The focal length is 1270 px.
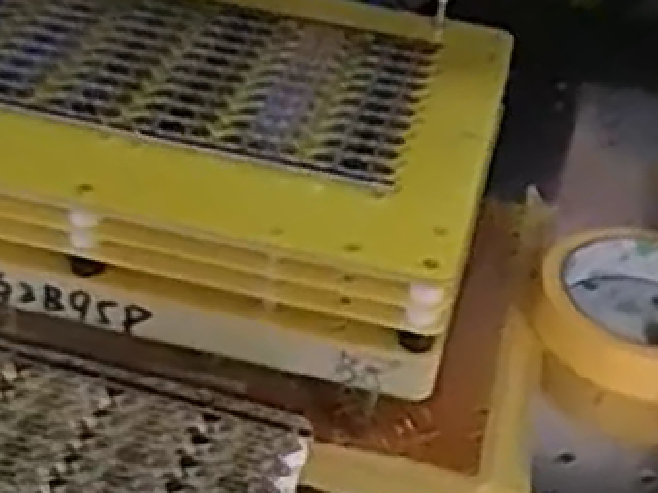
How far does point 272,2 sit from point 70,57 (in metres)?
0.110

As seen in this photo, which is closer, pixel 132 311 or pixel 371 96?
pixel 132 311

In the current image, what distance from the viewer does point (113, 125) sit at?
0.442 meters

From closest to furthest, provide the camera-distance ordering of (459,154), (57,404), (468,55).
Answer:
1. (57,404)
2. (459,154)
3. (468,55)

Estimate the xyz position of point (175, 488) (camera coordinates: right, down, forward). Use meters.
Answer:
(-0.045, 0.071, 0.370)

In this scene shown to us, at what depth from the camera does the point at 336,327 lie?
16.35 inches

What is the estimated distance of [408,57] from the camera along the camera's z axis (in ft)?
1.655

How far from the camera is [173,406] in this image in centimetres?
40.0

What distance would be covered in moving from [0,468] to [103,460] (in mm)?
30

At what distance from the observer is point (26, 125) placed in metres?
0.434

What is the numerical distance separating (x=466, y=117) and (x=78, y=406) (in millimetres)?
180

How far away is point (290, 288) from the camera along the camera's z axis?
40.8cm

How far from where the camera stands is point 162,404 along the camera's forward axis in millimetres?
401

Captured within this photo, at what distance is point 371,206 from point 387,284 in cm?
3.6

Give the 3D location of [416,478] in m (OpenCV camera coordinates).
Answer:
(0.030, 0.080, 0.435)

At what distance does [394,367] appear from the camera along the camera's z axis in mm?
414

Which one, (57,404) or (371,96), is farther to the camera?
(371,96)

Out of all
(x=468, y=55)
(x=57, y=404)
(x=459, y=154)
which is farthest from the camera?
(x=468, y=55)

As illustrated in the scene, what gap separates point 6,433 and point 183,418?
0.055 metres

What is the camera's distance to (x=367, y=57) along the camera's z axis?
1.636 ft

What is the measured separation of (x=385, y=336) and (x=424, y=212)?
0.044 metres

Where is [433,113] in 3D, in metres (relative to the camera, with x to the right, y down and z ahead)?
(0.039, -0.049, 0.475)

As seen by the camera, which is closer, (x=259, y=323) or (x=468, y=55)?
(x=259, y=323)
